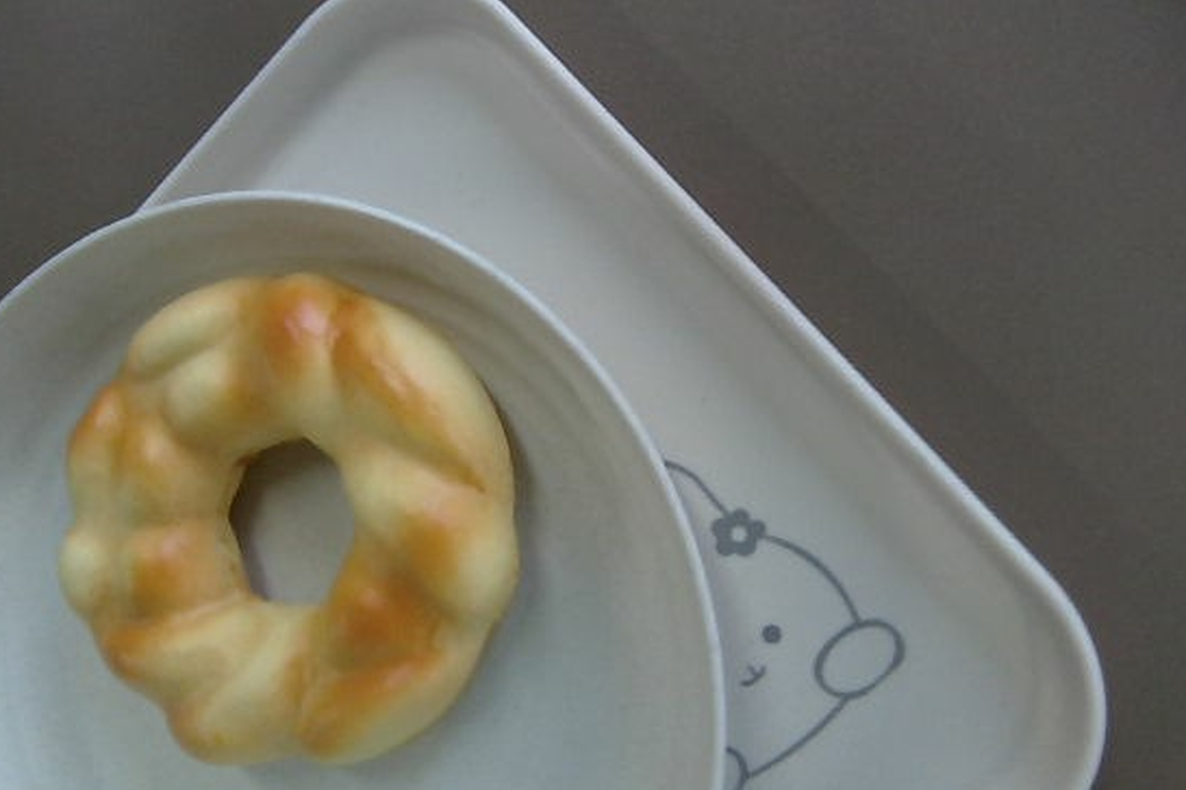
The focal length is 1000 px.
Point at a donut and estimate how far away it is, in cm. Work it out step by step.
Pixel: (246, 365)
Opposite edges: (288, 276), (288, 754)
Size in the image = 754 - 276 = 478 px
True size: about 9.6 cm
Distance = focal length * true size / size in the image = 1000 * 9.6 / 478 = 20.1 cm
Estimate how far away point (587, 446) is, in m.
0.199
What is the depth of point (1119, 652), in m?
0.176
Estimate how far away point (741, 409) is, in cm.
19.6
